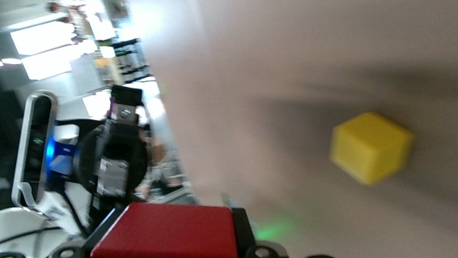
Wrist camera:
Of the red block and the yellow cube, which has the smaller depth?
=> red block
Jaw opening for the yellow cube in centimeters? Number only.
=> 8.0
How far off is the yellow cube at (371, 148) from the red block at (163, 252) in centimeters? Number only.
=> 26.1
